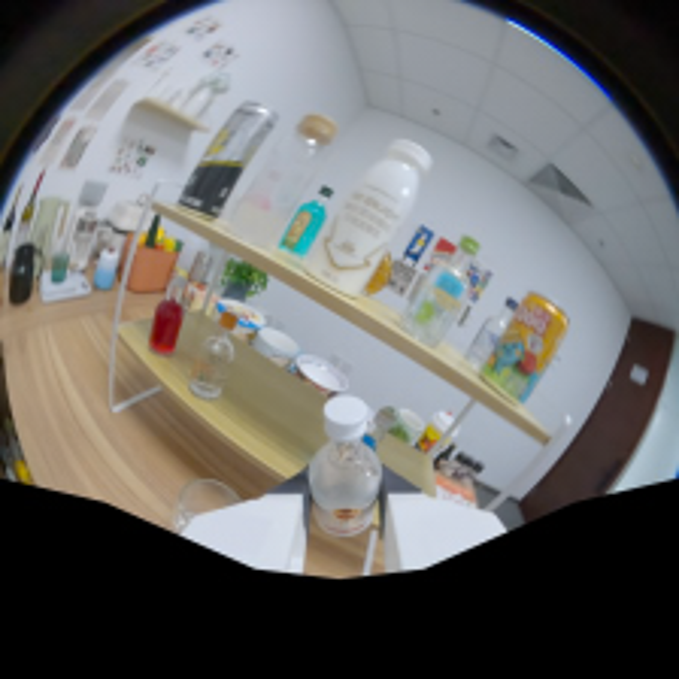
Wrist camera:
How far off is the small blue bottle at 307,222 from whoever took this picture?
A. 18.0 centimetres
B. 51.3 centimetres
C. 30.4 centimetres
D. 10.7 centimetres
C. 30.4 centimetres
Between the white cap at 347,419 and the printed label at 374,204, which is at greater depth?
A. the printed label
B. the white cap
A. the printed label
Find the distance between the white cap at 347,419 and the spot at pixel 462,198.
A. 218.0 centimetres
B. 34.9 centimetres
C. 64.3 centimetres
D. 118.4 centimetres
A. 218.0 centimetres
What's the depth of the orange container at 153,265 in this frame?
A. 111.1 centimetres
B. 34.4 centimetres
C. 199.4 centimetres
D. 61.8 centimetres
D. 61.8 centimetres
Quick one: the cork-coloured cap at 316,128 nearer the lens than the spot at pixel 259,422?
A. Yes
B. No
A. Yes
